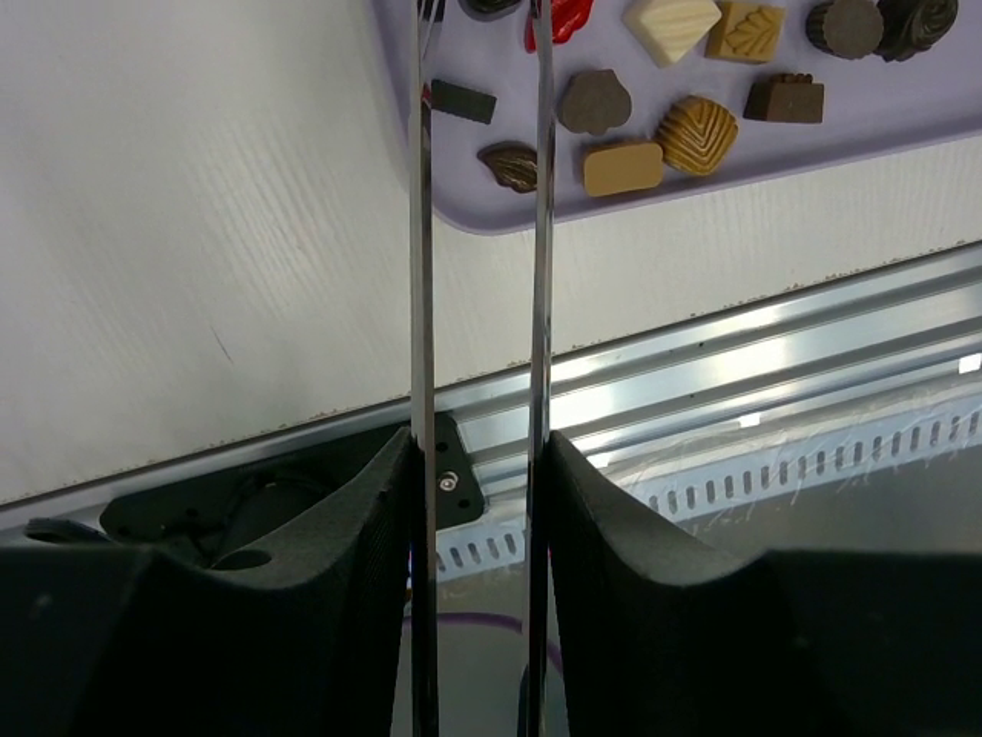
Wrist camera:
### Suppose the lilac tray located at (884, 108) gets nudged to the right in the picture; would it end up more centred?
No.

### Would cropping away the left half of this picture keep the part of the lilac tray located at (884, 108) in view?
Yes.

